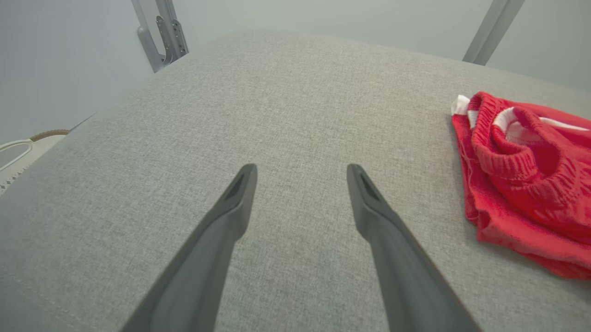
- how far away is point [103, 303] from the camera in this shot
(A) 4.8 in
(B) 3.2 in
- (A)
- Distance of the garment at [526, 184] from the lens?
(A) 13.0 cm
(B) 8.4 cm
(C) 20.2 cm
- (A)
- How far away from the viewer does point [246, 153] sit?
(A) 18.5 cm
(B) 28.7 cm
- (A)
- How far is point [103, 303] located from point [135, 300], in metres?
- 0.018 m
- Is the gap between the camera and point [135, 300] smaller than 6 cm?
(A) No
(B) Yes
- (A)
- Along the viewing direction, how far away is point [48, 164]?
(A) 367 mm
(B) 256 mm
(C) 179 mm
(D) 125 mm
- (C)
